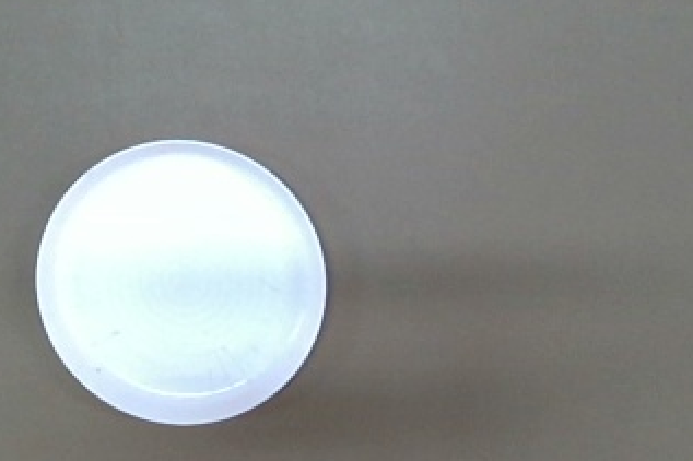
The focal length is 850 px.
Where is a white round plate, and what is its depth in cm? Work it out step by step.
Pixel: (180, 280)
Opposite edges: (36, 282), (326, 282)
Size in the image = 326 - 36 = 290 px
Real size: about 18.8 cm
Distance from the camera = focal length * real size / size in the image = 850 * 18.8 / 290 = 55.1 cm
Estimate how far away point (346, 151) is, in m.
0.541
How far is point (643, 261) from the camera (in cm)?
55.2
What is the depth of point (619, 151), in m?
0.540
